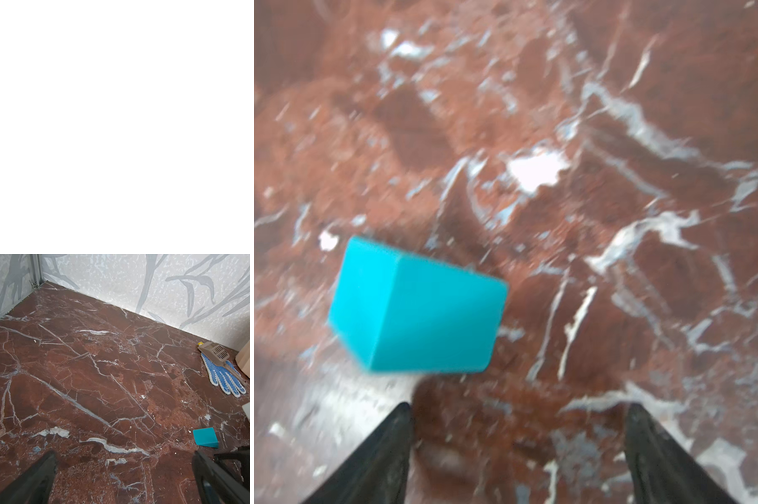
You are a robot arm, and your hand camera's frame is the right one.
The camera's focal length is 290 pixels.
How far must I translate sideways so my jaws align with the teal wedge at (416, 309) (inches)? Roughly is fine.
1 to the left
